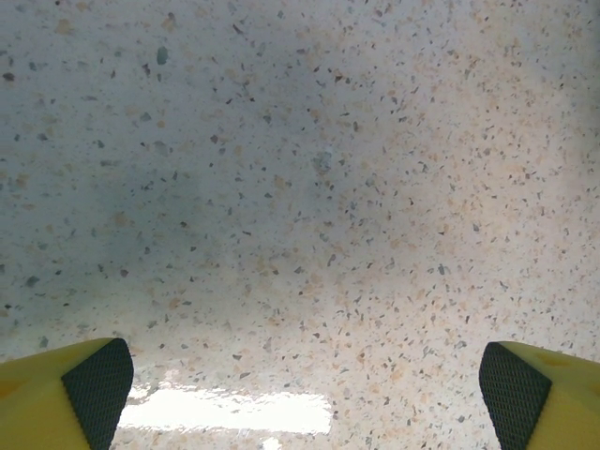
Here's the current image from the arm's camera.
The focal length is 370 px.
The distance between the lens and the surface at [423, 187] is 6.1 inches.
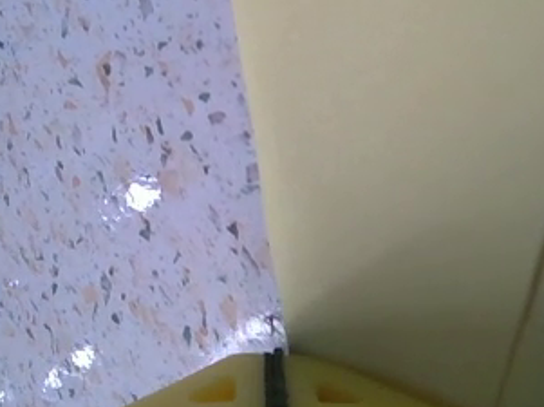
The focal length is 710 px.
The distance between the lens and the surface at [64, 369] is 5.6 inches.
